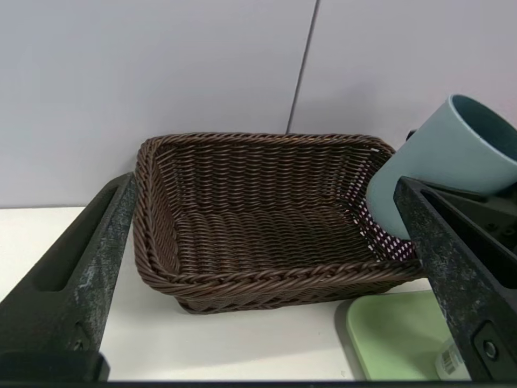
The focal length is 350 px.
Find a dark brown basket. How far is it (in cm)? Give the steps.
Pixel: (258, 236)
Edges: (268, 134), (281, 306)
Apparent size = √((281 - 268)² + (306 - 134)²) = 172 px
Actual size ≈ 18.6 cm
Distance = focal length · actual size / apparent size = 350 · 18.6 / 172 = 37.8 cm
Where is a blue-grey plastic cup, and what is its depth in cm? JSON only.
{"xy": [467, 152], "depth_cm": 21.9}
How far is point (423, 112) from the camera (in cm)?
42.0
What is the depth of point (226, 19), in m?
0.315
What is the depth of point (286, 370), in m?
0.307
